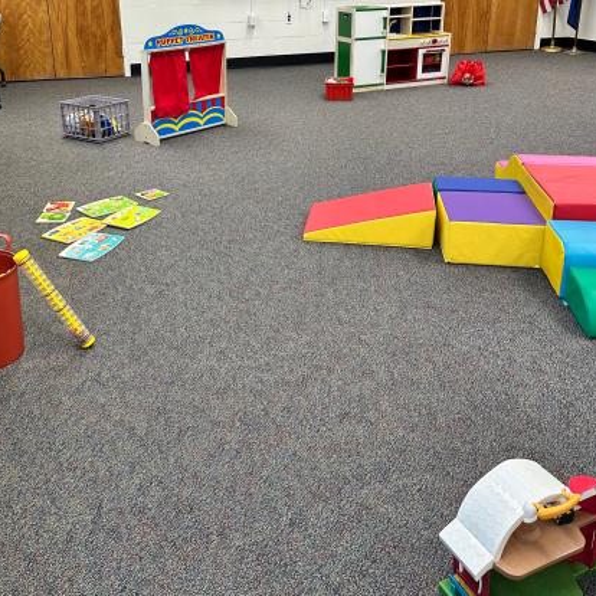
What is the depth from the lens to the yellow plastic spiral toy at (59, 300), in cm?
249.0
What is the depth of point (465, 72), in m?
6.88
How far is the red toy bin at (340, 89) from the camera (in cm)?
645.3
